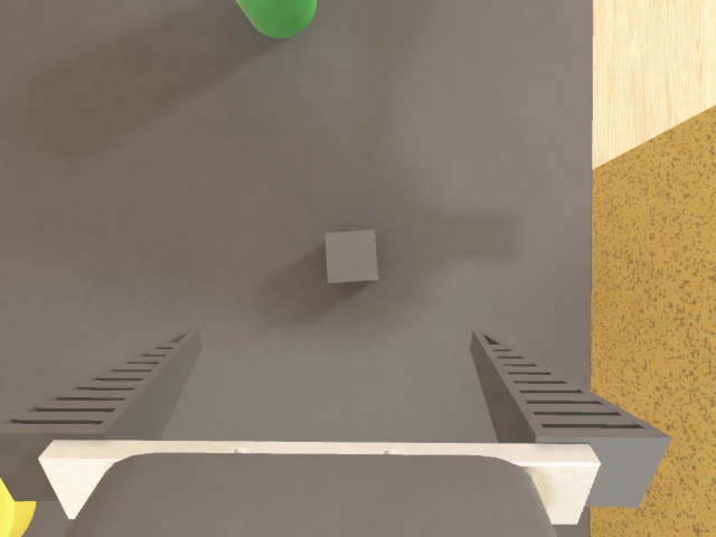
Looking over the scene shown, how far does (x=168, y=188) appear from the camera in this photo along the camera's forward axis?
0.936 ft

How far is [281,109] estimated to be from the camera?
0.928 ft

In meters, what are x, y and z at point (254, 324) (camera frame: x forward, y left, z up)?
(0.279, 0.073, -0.040)

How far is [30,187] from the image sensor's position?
291mm

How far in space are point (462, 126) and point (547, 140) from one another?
59mm

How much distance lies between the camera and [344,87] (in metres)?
0.281

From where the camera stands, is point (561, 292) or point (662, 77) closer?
point (561, 292)

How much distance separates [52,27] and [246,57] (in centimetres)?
15.0

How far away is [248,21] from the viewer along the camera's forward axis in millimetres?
286

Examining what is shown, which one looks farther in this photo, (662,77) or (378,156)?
(662,77)

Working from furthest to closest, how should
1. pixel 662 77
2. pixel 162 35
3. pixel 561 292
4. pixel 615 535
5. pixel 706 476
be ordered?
pixel 662 77 > pixel 615 535 > pixel 706 476 > pixel 162 35 > pixel 561 292

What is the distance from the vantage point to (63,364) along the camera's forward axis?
285 millimetres

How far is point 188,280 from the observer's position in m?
0.282

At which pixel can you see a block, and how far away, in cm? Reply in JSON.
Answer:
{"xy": [351, 256], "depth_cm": 24.5}

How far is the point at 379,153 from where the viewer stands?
27.8 centimetres

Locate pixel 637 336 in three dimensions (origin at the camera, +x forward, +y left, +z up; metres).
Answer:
(0.714, -0.504, -0.122)

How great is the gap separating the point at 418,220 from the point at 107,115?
0.785 ft

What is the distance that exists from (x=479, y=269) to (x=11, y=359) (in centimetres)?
34.2
